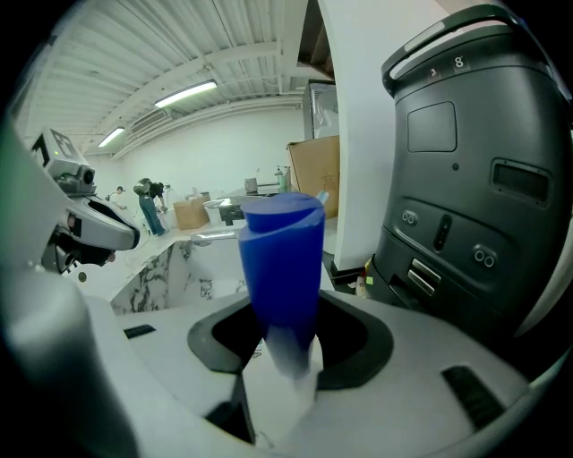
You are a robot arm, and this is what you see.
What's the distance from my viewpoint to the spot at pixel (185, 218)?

262 cm.

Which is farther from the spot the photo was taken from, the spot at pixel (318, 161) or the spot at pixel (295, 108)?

The spot at pixel (295, 108).

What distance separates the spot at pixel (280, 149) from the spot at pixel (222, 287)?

330 cm.

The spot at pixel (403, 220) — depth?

35 cm.

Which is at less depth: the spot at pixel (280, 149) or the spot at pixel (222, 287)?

The spot at pixel (222, 287).

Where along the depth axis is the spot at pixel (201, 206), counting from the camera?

289 cm.

